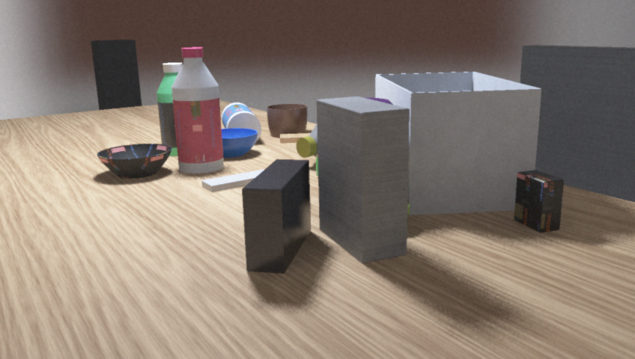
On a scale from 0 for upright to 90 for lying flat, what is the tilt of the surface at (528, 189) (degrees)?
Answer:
around 0 degrees
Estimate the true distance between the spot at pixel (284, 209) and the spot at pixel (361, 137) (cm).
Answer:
around 8.9 cm
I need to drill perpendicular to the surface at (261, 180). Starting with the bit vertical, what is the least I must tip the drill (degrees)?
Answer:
around 0 degrees
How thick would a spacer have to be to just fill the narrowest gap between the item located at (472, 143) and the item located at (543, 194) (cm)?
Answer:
around 2.7 cm
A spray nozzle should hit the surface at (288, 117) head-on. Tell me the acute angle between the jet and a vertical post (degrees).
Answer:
around 88 degrees
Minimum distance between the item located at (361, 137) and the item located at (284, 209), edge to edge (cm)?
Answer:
around 0.9 cm
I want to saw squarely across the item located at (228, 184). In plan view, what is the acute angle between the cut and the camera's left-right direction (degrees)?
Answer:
around 56 degrees
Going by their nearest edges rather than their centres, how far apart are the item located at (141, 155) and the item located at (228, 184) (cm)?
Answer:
around 8.6 cm
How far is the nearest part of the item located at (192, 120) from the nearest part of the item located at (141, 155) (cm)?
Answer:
around 0.7 cm
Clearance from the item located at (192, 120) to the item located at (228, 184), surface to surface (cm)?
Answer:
around 6.5 cm
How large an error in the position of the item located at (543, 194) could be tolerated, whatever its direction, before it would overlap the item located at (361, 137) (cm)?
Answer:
around 14.9 cm
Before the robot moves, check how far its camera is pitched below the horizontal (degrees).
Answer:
around 15 degrees
